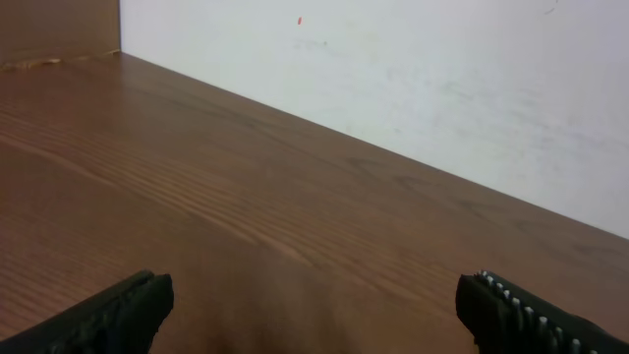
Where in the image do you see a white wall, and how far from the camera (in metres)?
(413, 79), 0.549 metres

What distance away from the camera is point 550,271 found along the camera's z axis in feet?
1.428

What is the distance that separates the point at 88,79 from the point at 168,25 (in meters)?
0.179

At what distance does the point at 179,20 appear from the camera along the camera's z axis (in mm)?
591

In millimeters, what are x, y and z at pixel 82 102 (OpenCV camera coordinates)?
(-336, -107, 452)

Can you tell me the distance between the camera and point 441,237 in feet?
1.407

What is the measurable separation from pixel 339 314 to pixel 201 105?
0.425 m

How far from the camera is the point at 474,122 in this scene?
0.560 metres

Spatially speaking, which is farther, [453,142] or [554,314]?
[453,142]

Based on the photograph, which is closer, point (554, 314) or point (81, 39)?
point (554, 314)

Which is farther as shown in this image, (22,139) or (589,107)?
(589,107)

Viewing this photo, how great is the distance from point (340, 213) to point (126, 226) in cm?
23.7

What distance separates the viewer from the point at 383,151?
60.7cm

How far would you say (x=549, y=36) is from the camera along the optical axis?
478 mm

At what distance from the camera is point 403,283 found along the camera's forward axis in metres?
0.338

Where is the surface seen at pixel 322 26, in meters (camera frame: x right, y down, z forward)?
(0.010, -0.258, 0.543)

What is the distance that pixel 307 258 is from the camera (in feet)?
1.083

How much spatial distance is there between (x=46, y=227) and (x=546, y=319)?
0.350 metres
